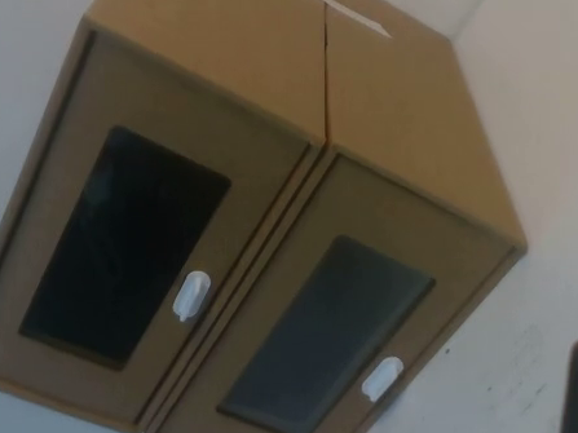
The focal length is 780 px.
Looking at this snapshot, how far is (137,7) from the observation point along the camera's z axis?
467 millimetres

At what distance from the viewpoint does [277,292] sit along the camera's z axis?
1.696 feet

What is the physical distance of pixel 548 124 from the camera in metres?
0.523

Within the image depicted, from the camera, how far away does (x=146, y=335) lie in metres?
0.543

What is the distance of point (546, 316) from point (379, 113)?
0.177 m

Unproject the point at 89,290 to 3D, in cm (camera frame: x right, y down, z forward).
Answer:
(-13.1, 4.9, 52.3)

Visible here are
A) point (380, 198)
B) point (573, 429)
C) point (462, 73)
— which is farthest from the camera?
point (462, 73)

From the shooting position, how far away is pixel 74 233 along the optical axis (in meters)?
0.498

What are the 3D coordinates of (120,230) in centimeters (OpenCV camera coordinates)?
(-10.5, 0.9, 49.6)

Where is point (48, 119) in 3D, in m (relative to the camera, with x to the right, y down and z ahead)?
(-0.137, -0.055, 0.457)

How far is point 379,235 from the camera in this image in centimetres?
48.7

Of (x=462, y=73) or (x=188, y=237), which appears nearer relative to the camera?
(x=188, y=237)

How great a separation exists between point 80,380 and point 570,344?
0.344 metres

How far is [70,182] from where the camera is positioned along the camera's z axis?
1.567ft

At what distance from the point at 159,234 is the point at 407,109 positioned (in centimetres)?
19.8

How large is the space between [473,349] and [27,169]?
0.296 metres

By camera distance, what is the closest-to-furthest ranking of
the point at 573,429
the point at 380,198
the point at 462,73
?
the point at 573,429 → the point at 380,198 → the point at 462,73

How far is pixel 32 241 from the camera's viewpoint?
1.646 feet

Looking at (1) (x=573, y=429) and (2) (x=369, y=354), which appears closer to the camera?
(1) (x=573, y=429)

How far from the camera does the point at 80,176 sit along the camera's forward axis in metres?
0.475

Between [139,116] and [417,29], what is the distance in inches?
14.39

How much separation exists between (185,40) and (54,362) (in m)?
0.250
